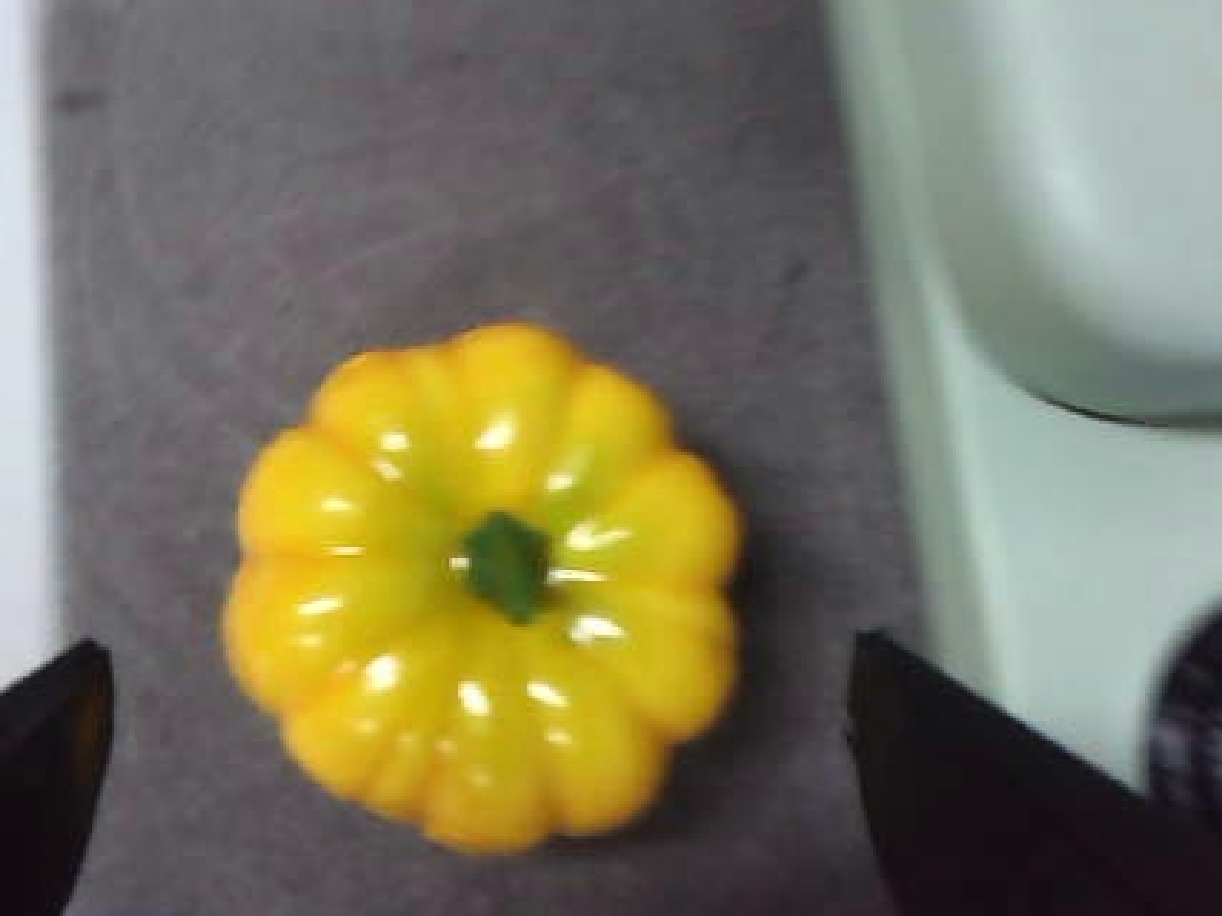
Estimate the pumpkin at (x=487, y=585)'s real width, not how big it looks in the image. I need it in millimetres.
Probably around 78 mm.
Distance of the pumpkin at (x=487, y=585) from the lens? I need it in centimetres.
17.9 cm.
